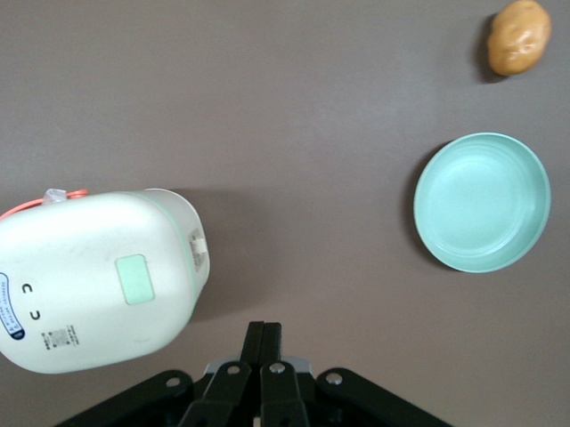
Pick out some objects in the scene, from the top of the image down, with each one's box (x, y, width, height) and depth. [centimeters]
- brown potato: [487, 0, 64, 76]; 42.6 cm
- turquoise plate: [414, 133, 136, 139]; 49.4 cm

